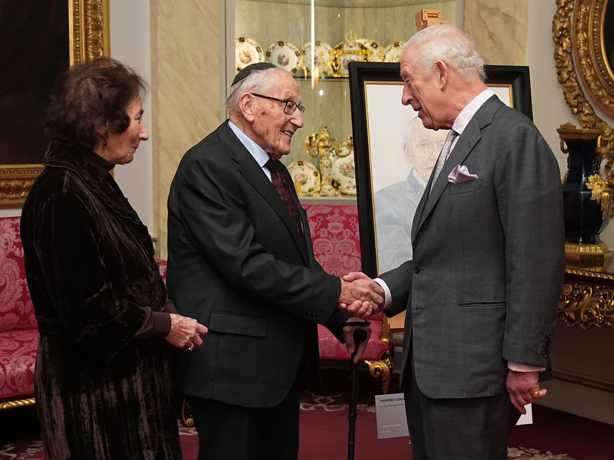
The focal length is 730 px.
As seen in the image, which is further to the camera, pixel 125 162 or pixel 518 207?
pixel 125 162

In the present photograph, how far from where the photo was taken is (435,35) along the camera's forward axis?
2137 millimetres

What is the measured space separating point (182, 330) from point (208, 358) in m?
0.16

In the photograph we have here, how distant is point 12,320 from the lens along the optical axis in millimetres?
4330

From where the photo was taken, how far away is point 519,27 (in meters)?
4.83

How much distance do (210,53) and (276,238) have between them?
121 inches

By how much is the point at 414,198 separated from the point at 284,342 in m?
1.26

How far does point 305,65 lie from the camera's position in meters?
5.52

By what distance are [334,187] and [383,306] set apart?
3092mm

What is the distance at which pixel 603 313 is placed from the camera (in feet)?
11.6

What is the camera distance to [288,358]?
235 cm

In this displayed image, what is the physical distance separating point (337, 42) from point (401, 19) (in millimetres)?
505

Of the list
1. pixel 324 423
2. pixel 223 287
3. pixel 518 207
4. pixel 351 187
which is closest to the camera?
pixel 518 207

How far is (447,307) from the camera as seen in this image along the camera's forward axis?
2.06 meters

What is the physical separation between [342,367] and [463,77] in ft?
9.73

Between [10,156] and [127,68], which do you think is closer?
[127,68]

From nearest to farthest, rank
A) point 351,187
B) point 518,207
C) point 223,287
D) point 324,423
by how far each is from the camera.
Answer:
point 518,207 < point 223,287 < point 324,423 < point 351,187

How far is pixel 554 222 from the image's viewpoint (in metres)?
1.94

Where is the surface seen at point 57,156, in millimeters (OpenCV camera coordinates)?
(-724, -213, 2106)

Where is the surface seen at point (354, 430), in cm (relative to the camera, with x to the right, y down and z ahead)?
(19, 81, 294)

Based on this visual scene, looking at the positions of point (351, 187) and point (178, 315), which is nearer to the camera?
point (178, 315)

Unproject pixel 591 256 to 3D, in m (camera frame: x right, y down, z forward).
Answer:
(1.47, 0.14, 3.77)

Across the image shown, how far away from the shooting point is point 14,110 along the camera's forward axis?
4.62 meters
